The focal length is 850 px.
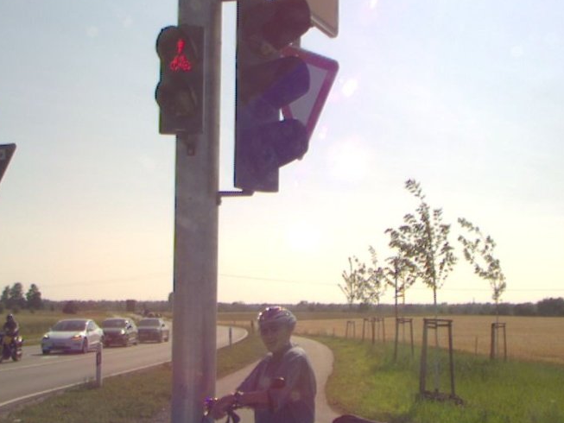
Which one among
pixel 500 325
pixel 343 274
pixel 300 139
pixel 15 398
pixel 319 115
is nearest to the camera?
pixel 300 139

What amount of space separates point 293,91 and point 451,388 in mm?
18190

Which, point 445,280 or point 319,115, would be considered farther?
point 445,280

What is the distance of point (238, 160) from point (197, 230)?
47 centimetres

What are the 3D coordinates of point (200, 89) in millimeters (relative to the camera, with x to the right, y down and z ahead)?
(-473, -669, 4951)

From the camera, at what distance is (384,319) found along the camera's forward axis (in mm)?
47900

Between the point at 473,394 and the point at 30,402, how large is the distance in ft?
35.8

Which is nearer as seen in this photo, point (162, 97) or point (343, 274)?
point (162, 97)

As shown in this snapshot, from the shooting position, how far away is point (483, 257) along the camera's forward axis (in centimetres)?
3818

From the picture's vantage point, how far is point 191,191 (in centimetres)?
508

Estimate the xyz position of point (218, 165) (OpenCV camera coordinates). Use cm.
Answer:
(-38, -27, 514)

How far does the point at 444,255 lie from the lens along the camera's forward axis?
19690 millimetres

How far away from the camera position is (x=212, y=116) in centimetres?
517

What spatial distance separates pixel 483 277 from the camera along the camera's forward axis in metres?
37.5

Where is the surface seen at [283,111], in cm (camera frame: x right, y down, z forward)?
(1, -60, 547)

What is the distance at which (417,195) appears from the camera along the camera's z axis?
19992 millimetres

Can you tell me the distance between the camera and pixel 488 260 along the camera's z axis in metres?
38.8

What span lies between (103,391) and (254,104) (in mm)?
13228

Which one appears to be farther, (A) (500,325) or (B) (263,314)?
(A) (500,325)

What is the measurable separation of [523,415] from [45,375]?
1228 cm

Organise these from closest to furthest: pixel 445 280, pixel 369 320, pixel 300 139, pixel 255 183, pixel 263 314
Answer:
1. pixel 263 314
2. pixel 255 183
3. pixel 300 139
4. pixel 445 280
5. pixel 369 320

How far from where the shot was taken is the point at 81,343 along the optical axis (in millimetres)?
35089

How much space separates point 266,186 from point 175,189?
549mm
